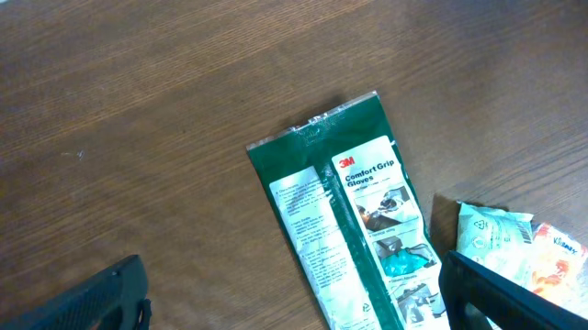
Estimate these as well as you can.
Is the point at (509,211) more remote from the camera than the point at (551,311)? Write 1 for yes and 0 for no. 1
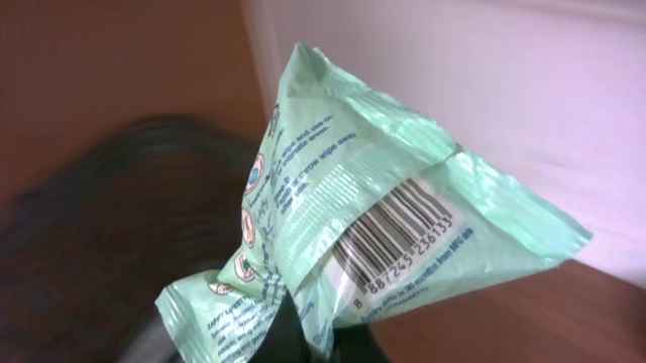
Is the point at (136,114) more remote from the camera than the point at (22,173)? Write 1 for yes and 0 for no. 1
